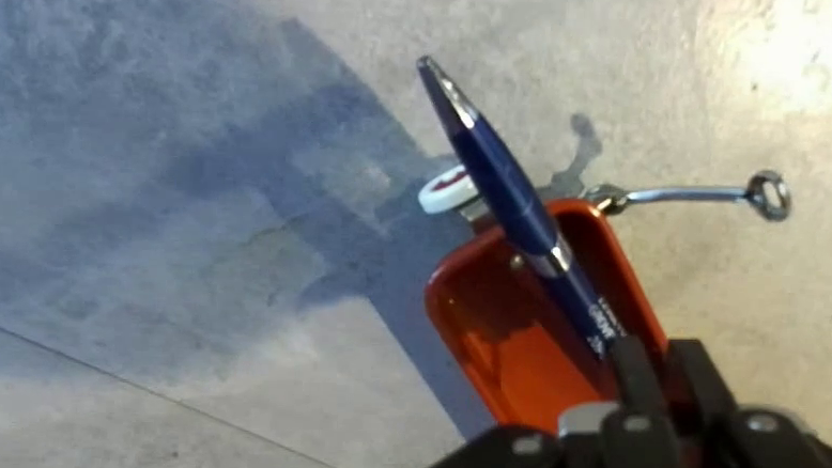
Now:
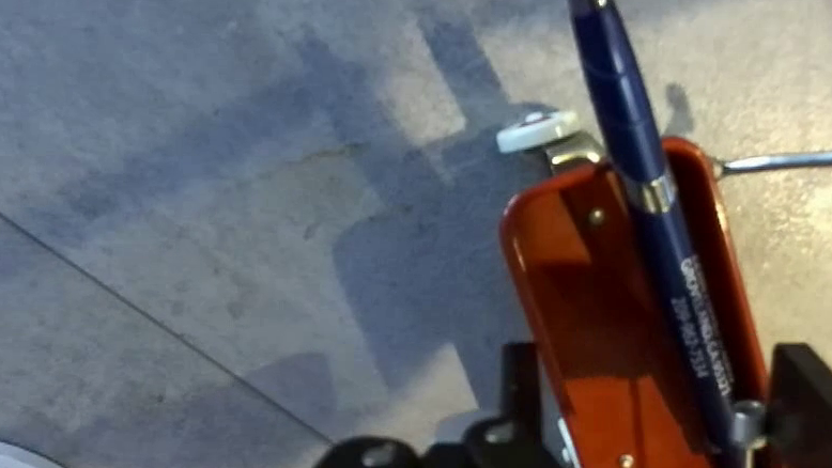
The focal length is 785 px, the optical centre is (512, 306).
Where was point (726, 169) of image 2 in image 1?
[628, 200]
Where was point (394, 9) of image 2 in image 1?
[303, 93]
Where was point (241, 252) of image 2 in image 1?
[215, 325]
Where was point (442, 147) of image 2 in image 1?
[373, 207]
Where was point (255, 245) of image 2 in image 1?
[226, 317]
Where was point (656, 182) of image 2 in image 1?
[552, 251]
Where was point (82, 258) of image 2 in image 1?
[81, 352]
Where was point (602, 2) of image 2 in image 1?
[471, 122]
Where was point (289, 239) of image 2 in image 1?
[255, 308]
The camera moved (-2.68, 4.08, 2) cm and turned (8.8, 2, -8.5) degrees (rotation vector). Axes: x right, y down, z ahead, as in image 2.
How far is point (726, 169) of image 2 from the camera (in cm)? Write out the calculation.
Same point in image 1: (628, 200)
Lens distortion: small
Corrected for the turn = (628, 200) rotated by (-8.8, -2, 8.5) degrees = (605, 337)
Shift in y = 337 - 169 = 168 px
Pixels from centre = 337 - 306 = 31 px
Depth = (focal length · move down - pixels from centre · move ahead) / shift = (785 · 4.08 - 31 · 2) / 168 = (3202.8 - 62) / 168 = 3140.8 / 168 = 18.7 cm
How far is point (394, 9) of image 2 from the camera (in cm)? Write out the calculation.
Same point in image 1: (303, 93)
Lens distortion: small
Corrected for the turn = (303, 93) rotated by (-8.8, -2, 8.5) degrees = (305, 187)
Shift in y = 187 - 9 = 178 px
Pixels from centre = 187 - 306 = -119 px
Depth = (focal length · move down - pixels from centre · move ahead) / shift = (785 · 4.08 - (-119) · 2) / 178 = (3202.8 - (-238)) / 178 = 3440.8 / 178 = 19.3 cm
